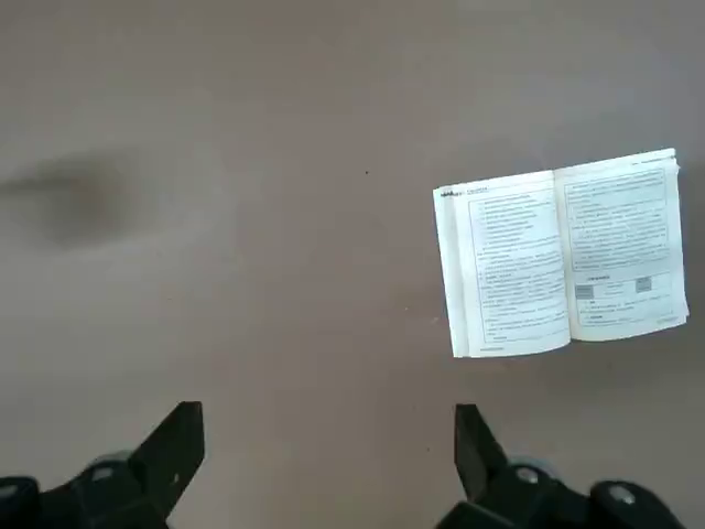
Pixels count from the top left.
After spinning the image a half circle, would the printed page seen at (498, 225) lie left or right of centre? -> left
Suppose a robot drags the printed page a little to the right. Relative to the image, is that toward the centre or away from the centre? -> away from the centre
